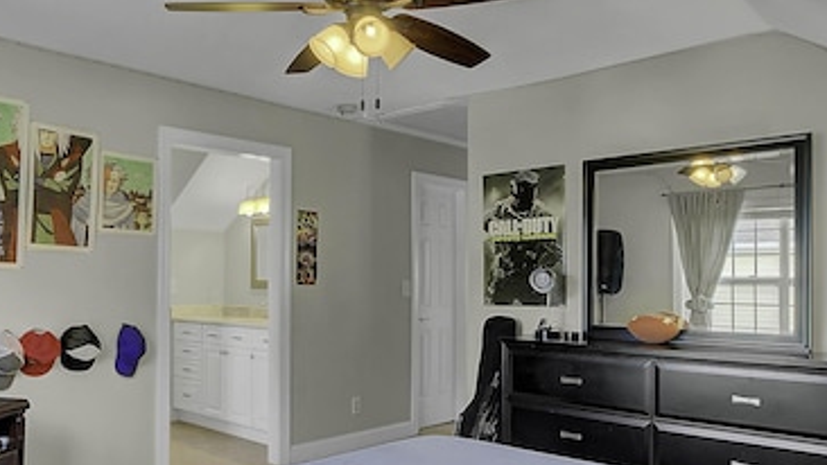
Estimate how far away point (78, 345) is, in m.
3.723
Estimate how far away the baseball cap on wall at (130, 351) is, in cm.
391.8
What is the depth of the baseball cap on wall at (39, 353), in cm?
357.4
